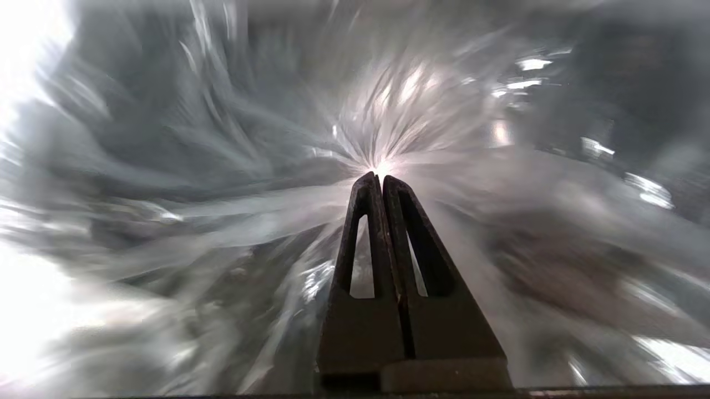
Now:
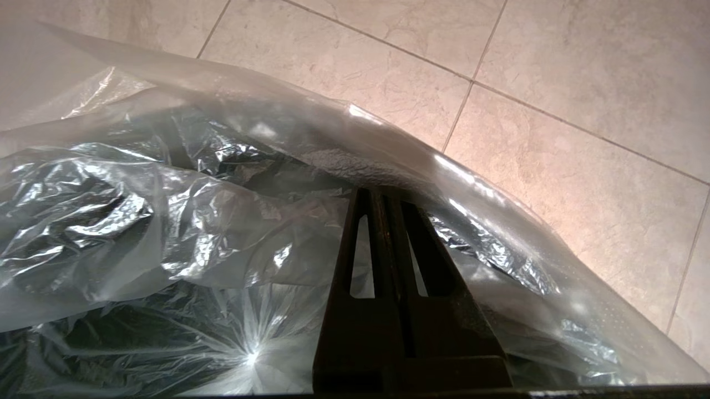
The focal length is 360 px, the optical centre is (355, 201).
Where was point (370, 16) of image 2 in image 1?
out of view
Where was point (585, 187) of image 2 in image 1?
out of view
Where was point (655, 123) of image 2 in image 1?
out of view
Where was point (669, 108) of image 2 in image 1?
out of view
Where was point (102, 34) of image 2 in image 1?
out of view
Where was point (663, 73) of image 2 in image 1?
out of view
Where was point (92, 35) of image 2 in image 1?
out of view
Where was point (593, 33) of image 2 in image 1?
out of view
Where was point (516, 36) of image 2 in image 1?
out of view
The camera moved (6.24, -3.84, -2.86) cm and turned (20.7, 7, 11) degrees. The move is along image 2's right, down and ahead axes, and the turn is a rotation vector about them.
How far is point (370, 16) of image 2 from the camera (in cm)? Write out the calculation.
Match in image 1: out of view, so can't triangulate
Estimated depth ≈ 43.7 cm
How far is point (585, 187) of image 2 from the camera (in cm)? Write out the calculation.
Match in image 1: out of view, so can't triangulate
Estimated depth ≈ 42.4 cm
